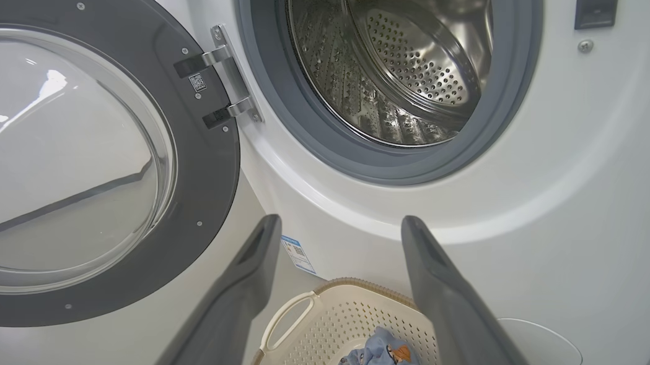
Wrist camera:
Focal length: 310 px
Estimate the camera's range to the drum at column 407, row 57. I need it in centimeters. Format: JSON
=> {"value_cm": 65.3}
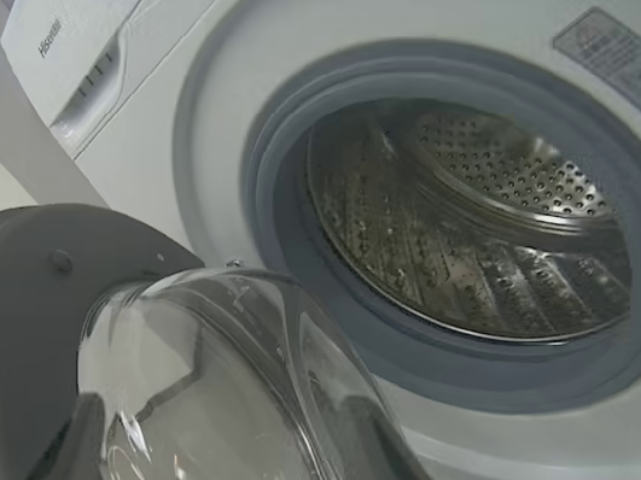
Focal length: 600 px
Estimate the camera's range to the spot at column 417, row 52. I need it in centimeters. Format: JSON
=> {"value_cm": 39.5}
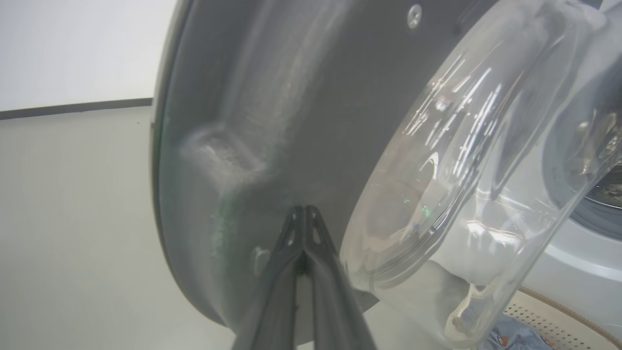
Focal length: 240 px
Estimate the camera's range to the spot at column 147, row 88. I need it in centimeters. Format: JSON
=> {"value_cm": 125.2}
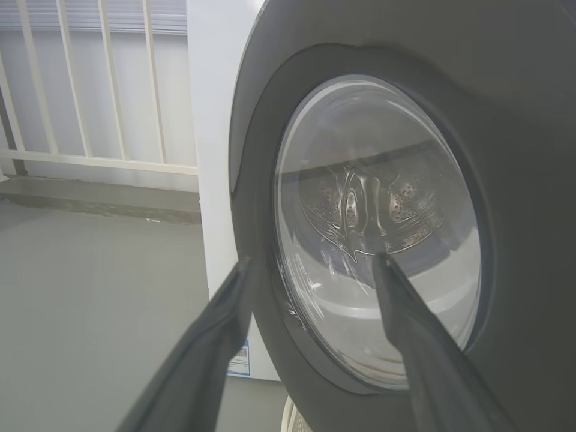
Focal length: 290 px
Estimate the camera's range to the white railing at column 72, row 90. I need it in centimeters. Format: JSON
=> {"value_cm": 136.5}
